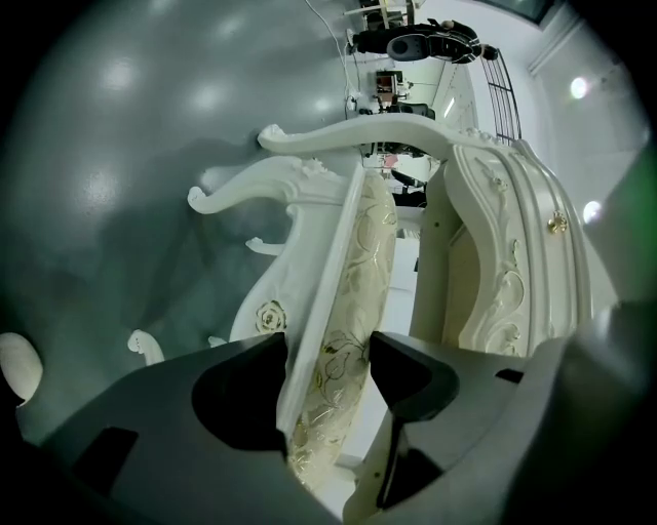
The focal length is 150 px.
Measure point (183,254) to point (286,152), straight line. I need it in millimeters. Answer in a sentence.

The 3D distance between point (183,254) and point (286,152) comes to 414mm.

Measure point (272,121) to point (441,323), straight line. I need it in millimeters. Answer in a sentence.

The 3D distance between point (272,121) and point (441,323) comes to 873mm.

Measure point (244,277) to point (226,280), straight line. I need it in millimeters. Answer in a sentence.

The 3D distance between point (244,277) and point (226,280) comes to 71mm.

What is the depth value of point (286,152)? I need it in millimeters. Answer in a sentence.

Measured from the camera, point (286,152) is 422mm away.

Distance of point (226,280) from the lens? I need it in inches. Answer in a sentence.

In this image, the depth of point (226,280) is roughly 16.5in.

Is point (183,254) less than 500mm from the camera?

yep

